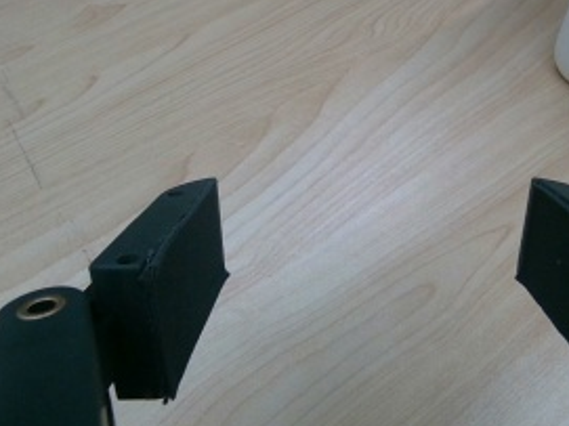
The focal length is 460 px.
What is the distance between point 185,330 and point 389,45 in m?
0.247

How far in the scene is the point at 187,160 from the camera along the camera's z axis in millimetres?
244

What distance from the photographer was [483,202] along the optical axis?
209 millimetres

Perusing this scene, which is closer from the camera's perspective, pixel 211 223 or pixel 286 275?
pixel 211 223

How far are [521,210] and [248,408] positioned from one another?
0.148 metres

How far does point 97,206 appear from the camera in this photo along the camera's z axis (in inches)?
9.17

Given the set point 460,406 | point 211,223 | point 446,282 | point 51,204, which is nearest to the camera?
point 211,223

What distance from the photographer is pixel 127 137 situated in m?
0.257

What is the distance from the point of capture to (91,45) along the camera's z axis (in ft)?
1.009

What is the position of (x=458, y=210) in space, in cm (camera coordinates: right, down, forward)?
(8.3, -0.1, 20.8)

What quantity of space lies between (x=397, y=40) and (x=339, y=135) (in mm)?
90

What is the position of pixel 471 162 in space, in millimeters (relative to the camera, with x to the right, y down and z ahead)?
(95, -26, 222)

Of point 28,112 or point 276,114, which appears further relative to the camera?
point 28,112

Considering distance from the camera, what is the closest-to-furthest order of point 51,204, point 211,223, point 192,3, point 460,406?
point 211,223 → point 460,406 → point 51,204 → point 192,3

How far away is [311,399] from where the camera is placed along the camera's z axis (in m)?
0.171

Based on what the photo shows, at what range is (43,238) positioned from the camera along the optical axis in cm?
22.6

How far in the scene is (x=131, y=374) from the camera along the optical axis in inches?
3.08

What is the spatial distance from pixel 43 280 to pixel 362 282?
0.462ft

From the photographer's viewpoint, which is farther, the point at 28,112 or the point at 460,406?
the point at 28,112

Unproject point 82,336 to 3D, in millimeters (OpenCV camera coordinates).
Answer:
(-27, 17, 65)

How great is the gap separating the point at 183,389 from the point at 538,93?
0.237 m

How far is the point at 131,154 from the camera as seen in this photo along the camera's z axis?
250mm

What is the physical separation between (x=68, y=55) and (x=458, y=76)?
24.6 centimetres
